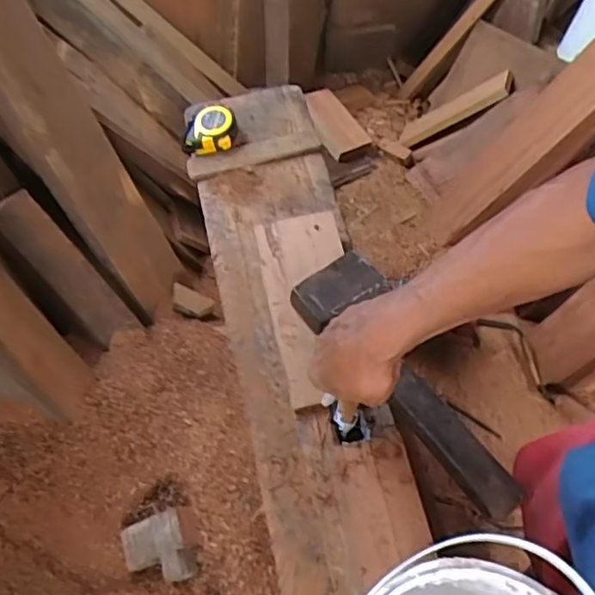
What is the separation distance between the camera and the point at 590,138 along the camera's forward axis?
114.4 centimetres

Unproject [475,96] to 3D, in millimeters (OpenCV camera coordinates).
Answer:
(417, -471, 1459)

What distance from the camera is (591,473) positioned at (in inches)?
19.43

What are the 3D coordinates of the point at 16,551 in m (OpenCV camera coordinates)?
(-0.374, 0.339, 0.829)

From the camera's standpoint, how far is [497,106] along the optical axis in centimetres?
140.1

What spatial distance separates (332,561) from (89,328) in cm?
62.7

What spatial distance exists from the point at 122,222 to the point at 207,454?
1.456 feet

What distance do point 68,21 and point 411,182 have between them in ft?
2.625

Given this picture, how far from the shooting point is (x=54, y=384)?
0.845 meters

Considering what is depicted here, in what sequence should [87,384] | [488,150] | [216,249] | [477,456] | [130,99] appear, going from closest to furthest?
1. [477,456]
2. [216,249]
3. [87,384]
4. [130,99]
5. [488,150]

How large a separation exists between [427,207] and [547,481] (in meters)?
0.821

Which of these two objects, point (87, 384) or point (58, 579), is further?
point (87, 384)

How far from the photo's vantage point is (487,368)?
130.4cm

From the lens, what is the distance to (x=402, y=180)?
1.465 m

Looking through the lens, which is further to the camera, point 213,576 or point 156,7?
point 156,7

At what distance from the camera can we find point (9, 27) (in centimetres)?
91.8

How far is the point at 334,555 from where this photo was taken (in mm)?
602

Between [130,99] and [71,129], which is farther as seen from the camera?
[130,99]

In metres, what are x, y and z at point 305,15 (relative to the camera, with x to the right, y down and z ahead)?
(0.019, -0.656, 1.449)

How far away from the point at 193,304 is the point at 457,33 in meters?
0.920

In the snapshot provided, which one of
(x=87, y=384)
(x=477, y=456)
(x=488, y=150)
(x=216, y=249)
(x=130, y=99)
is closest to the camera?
(x=477, y=456)

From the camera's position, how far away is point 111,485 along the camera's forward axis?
901 mm

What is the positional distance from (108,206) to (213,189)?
0.315m
